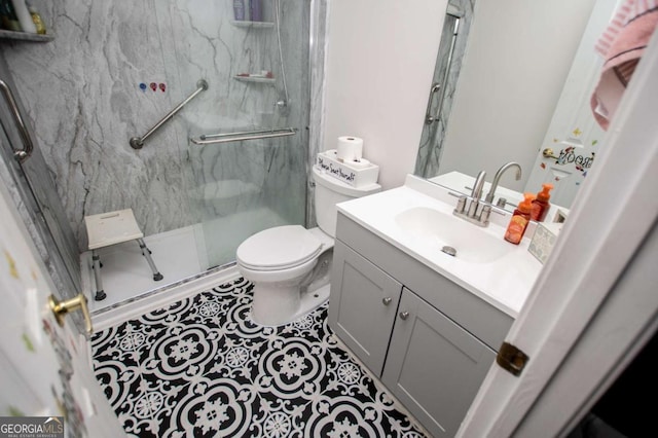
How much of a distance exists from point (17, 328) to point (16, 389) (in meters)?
0.07

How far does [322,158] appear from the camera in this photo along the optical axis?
174 centimetres

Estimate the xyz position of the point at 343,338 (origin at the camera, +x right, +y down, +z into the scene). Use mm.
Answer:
(77, 618, 1504)

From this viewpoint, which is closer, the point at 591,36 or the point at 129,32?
the point at 591,36

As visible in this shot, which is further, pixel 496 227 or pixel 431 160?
pixel 431 160

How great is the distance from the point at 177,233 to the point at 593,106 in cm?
258

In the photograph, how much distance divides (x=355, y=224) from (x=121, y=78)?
185 centimetres

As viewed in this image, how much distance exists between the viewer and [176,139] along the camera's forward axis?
2.17m

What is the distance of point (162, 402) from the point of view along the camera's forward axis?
1271mm

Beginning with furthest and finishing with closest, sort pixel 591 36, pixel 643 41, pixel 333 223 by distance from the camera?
pixel 333 223
pixel 591 36
pixel 643 41

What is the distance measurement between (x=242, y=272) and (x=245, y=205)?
0.66 metres

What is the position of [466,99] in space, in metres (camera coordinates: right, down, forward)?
(0.60, -0.52, 1.27)

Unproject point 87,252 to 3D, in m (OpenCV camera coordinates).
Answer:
(-1.71, 0.24, 2.07)

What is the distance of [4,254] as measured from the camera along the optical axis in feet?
1.18

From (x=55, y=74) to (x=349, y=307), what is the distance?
7.05 feet

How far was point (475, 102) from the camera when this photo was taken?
1.25 meters

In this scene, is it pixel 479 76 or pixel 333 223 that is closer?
pixel 479 76

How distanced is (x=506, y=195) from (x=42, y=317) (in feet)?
4.65

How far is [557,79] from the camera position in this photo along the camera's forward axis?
3.30 ft

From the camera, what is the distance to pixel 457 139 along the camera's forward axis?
134cm

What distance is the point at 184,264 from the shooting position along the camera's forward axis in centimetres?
205

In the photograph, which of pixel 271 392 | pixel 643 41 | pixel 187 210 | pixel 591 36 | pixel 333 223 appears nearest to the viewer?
pixel 643 41

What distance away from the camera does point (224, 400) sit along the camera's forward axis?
1295 mm
